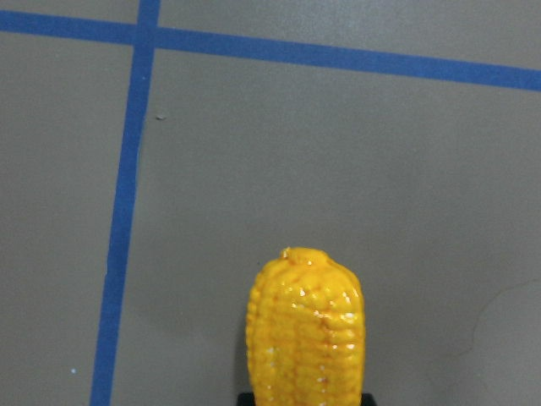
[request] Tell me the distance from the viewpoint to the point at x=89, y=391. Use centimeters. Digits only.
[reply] 19.6
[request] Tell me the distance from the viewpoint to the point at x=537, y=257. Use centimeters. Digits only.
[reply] 19.3
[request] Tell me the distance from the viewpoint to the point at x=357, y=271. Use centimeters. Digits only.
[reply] 19.4
